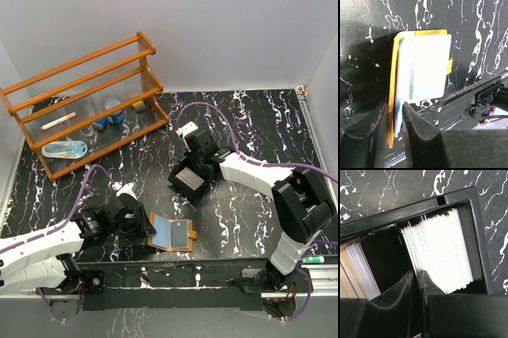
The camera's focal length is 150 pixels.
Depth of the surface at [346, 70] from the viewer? 0.148 meters
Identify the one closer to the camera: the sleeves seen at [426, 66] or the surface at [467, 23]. The sleeves seen at [426, 66]
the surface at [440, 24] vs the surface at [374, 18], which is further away The surface at [440, 24]
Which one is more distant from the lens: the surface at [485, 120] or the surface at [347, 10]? The surface at [485, 120]
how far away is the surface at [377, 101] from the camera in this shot 0.189 meters
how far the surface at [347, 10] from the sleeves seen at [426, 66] 0.111 meters
